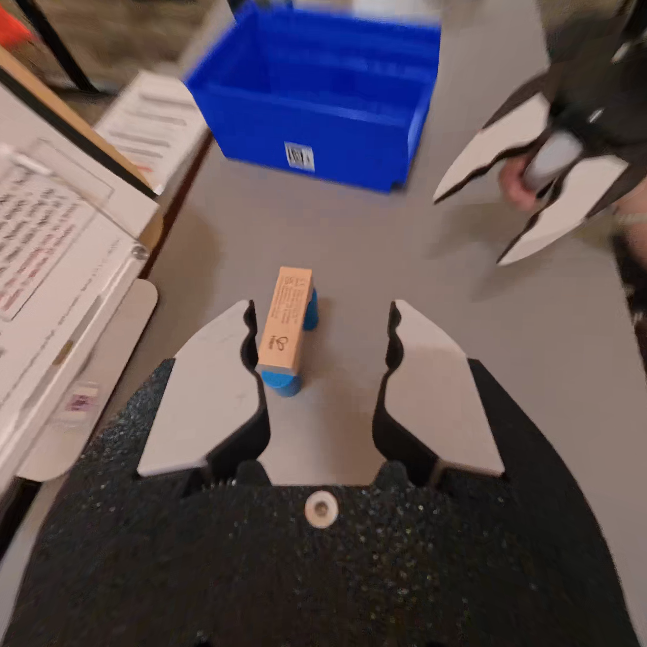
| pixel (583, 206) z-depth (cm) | 18.9 |
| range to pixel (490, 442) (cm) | 6.4 |
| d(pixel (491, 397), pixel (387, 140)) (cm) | 33.3 |
